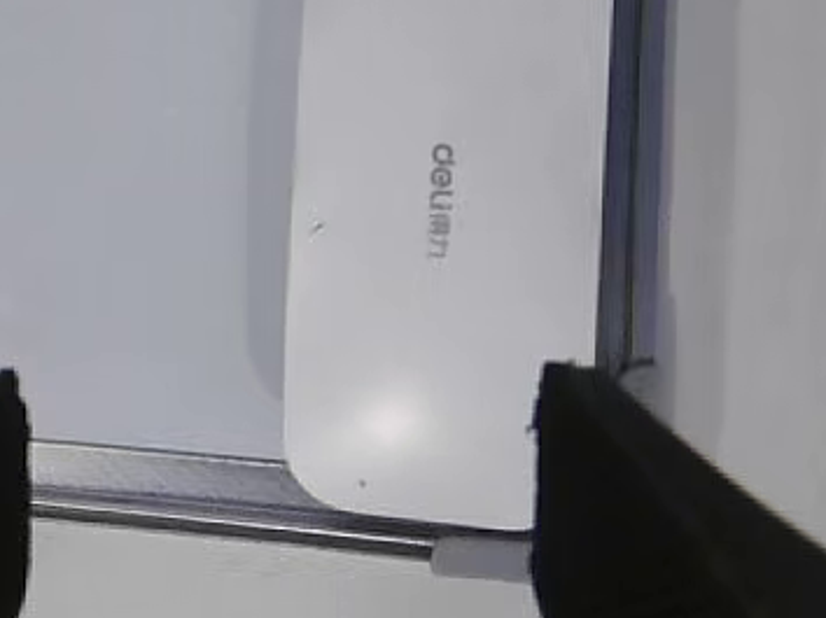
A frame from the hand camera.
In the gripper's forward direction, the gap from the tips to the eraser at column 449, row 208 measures 4 in.
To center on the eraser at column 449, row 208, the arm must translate right.
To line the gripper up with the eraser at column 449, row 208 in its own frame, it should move 1 in right and 1 in down.
